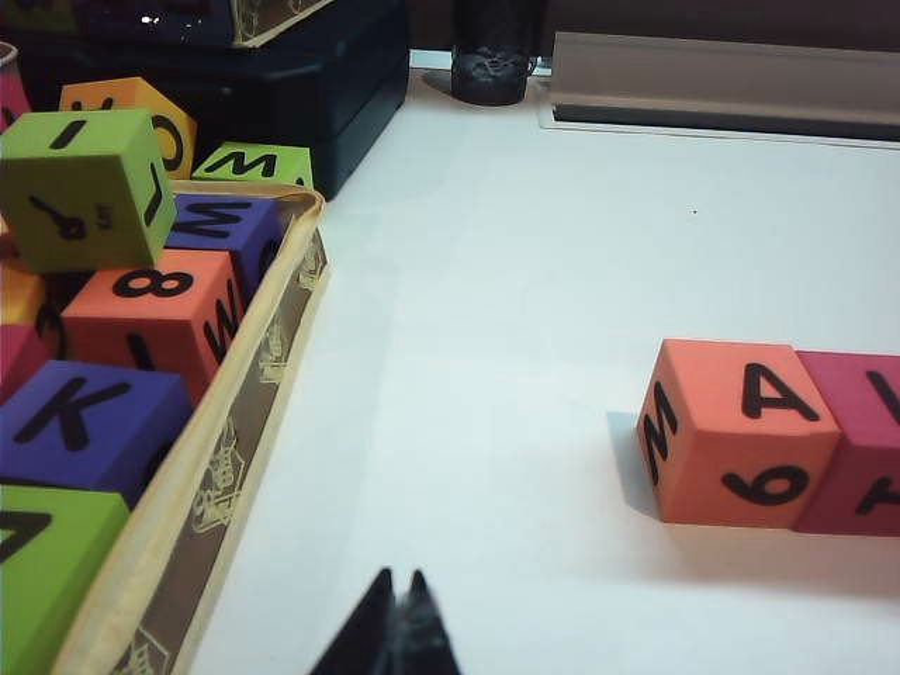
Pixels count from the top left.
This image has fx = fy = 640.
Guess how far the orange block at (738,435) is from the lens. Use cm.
22.1
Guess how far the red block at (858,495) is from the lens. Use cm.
23.5
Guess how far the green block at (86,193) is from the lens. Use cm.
25.3
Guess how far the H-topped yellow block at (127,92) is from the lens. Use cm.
34.9
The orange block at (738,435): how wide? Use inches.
3.1
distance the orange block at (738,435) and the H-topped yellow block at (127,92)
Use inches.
13.7
